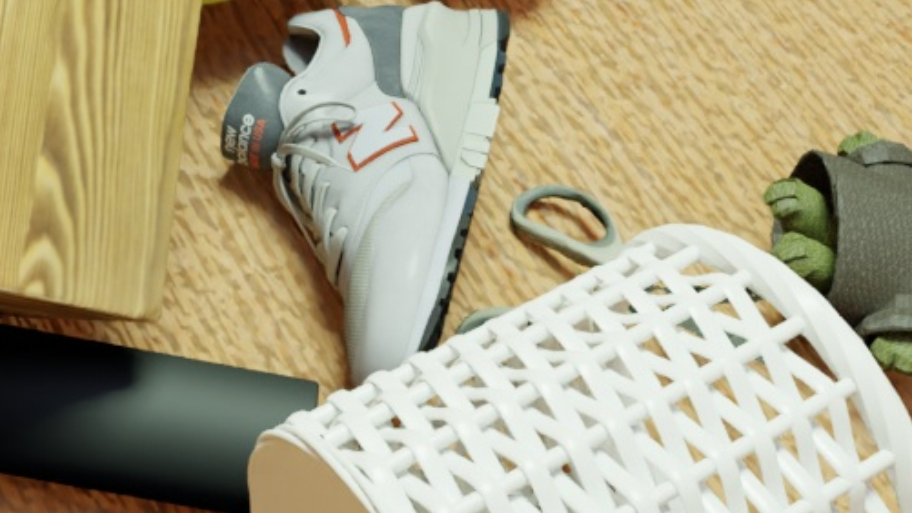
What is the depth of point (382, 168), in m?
0.74
